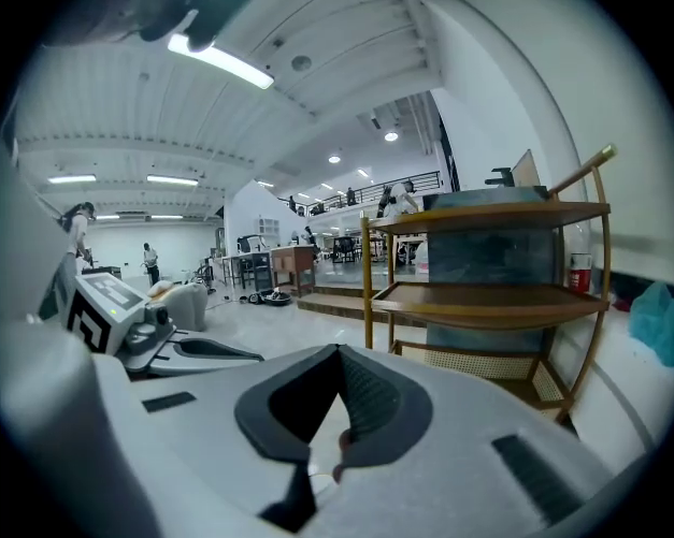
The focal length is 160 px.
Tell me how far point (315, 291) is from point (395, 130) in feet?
22.004

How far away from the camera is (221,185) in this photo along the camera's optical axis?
3832 millimetres

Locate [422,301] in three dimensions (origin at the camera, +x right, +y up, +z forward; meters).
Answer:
(0.256, -0.097, 0.444)

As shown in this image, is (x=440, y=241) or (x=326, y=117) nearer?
(x=440, y=241)

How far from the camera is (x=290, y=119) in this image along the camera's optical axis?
2031 mm

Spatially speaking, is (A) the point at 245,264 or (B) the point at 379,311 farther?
(A) the point at 245,264

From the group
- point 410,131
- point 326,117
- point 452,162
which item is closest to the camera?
point 326,117

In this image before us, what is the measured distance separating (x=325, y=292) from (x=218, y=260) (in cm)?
377.7

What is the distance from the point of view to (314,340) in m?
1.114

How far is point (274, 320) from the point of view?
1.538m

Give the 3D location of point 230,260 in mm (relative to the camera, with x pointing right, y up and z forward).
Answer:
(-2706, 204, 3675)

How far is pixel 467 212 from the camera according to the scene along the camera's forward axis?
0.275 m

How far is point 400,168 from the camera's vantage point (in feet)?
19.683

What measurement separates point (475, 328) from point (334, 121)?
9.741 feet

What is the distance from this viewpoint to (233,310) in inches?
73.96

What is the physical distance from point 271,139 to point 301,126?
27.63 inches

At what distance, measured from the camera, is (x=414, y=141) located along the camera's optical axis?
5.151 metres

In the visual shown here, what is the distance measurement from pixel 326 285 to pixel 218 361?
6.694 ft

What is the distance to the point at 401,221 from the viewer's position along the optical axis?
36.4cm

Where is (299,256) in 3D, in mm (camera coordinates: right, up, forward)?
(-552, 189, 2324)

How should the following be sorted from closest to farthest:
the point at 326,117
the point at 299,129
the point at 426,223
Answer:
the point at 426,223 < the point at 326,117 < the point at 299,129

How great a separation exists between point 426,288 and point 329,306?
114.9 centimetres

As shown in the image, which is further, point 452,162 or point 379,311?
point 452,162
